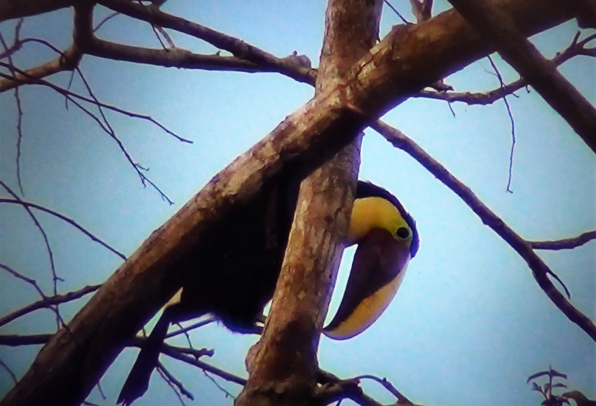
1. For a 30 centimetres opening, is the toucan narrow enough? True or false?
True.
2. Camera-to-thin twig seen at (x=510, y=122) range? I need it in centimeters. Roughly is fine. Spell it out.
Ninety-six centimetres.
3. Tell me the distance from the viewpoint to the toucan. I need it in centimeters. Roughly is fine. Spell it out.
One hundred one centimetres.
